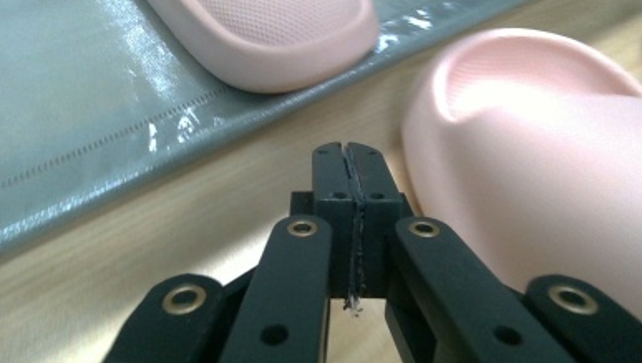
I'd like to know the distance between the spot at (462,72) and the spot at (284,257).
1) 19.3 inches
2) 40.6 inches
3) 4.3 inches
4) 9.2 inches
3) 4.3 inches
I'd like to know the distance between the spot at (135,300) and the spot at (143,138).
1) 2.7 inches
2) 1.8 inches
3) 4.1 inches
1) 2.7 inches
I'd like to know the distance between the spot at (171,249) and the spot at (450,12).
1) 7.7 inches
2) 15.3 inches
1) 7.7 inches
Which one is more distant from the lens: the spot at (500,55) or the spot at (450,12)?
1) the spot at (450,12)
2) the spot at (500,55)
1) the spot at (450,12)
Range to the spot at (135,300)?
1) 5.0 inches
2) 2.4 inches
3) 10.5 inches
1) 5.0 inches
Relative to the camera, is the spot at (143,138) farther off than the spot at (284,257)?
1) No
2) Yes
2) Yes
